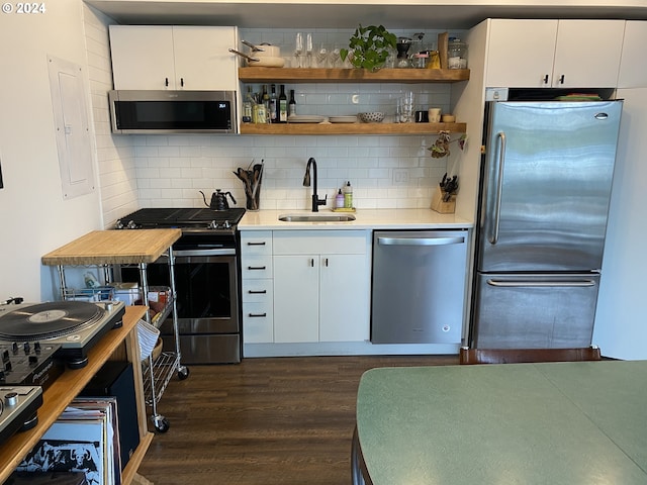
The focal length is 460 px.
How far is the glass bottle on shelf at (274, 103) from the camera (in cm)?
326.0
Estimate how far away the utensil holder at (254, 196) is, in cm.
344.1
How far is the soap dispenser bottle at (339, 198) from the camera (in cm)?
349.2
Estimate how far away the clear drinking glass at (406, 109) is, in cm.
329.9
